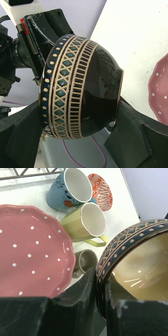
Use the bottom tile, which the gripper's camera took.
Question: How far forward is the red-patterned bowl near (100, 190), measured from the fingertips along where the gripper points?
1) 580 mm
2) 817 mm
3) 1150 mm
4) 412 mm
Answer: 4)

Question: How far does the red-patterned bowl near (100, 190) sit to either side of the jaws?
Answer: left 19 mm

